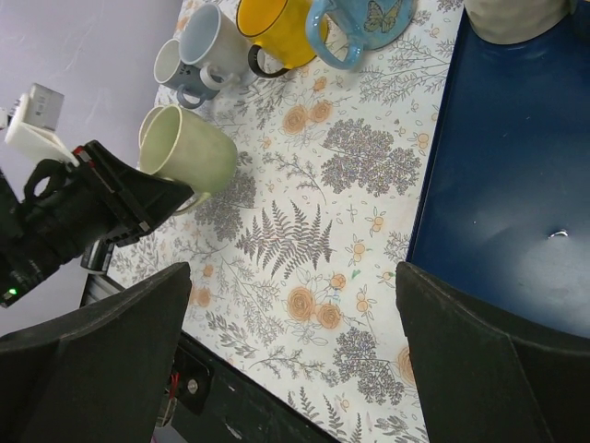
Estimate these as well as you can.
**Question:** left or right: which way should the mug at (185, 149) move to be centred horizontally in the shot?
**Answer:** right

**Question:** Would the fingertips go beyond being level with the handle at (320, 50) if the gripper moved 20 in the way it points? (yes/no)
**Answer:** yes

**Question:** Looking at the image, are the gripper's fingertips to the left or to the right of the handle at (320, 50)?
**Answer:** left

